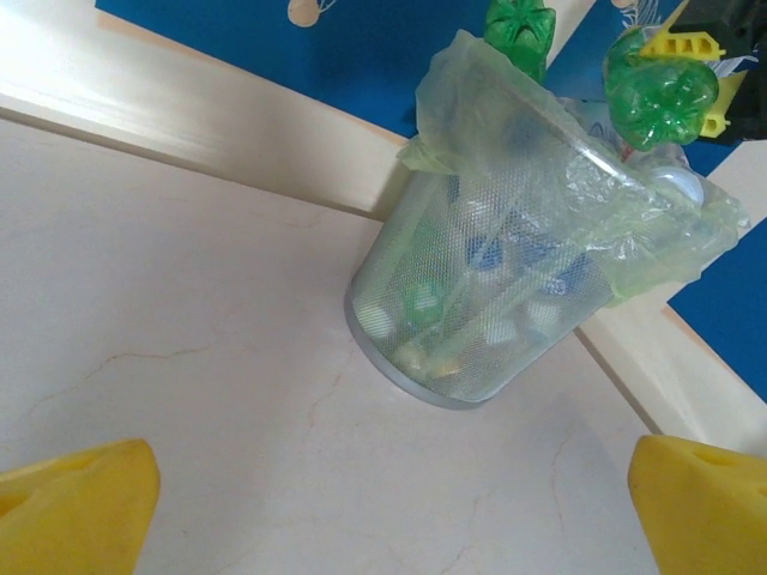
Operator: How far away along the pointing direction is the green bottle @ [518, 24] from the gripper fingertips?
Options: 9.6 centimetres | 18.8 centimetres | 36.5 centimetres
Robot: 36.5 centimetres
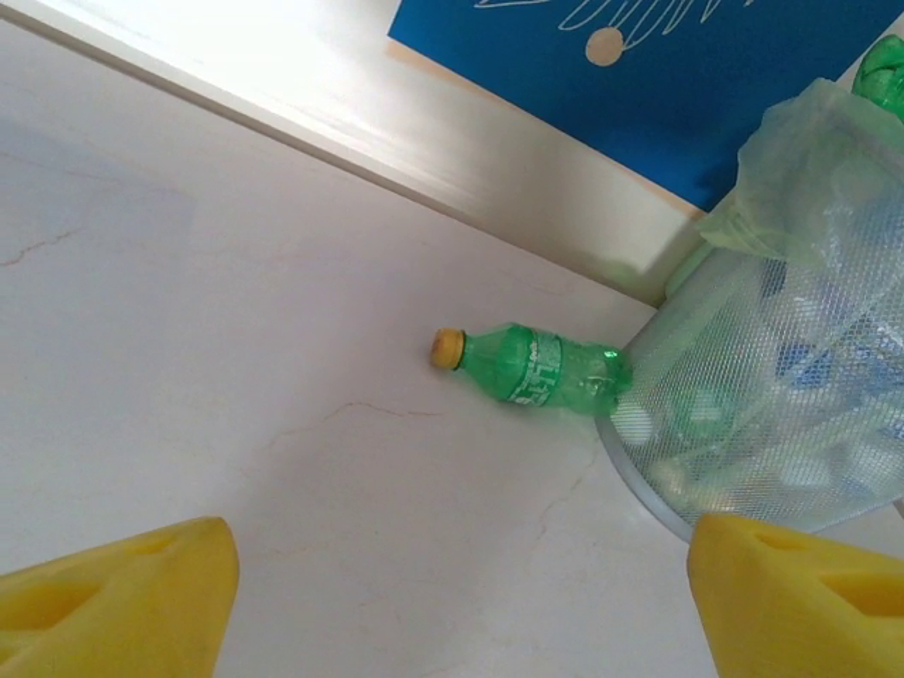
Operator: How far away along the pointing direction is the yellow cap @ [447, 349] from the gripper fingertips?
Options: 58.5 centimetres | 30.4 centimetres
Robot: 30.4 centimetres
